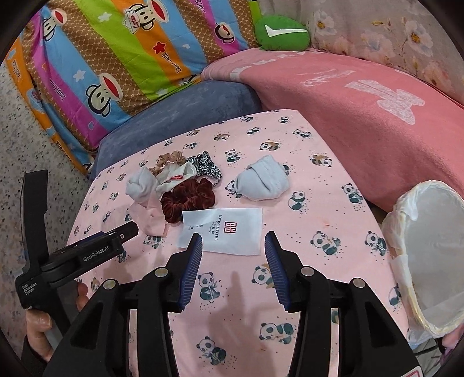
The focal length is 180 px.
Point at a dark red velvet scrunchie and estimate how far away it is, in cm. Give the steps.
Position in the image: (190, 195)
Edge pixels: (162, 210), (212, 187)
Size in the image = √((212 - 162)² + (210 - 187)²) = 55 px
Physical size ≈ 8.3 cm
Depth = focal length × physical size / size in the image = 180 × 8.3 / 55 = 27.2 cm
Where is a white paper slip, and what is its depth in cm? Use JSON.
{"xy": [228, 230], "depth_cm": 22.2}
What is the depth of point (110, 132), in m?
0.735
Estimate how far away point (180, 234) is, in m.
0.248
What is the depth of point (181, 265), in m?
0.086
